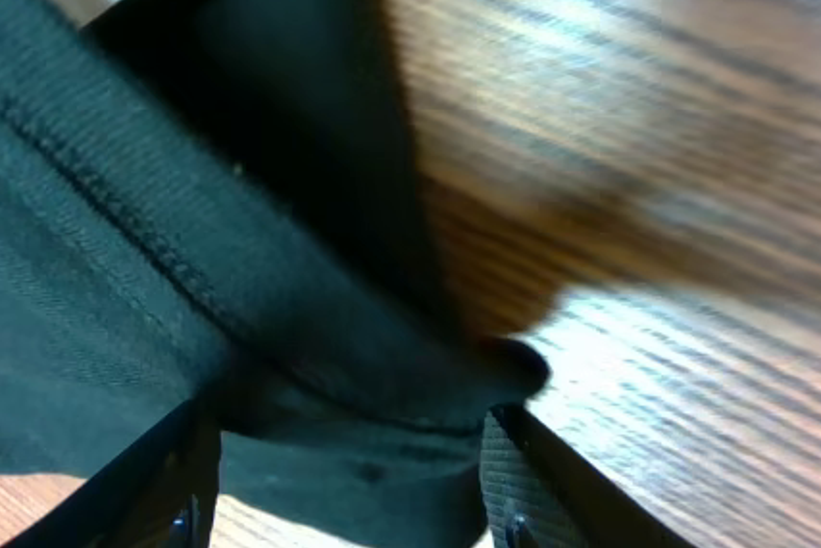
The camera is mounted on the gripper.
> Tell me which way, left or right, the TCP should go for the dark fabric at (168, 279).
left
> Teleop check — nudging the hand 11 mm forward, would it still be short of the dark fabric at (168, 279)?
yes
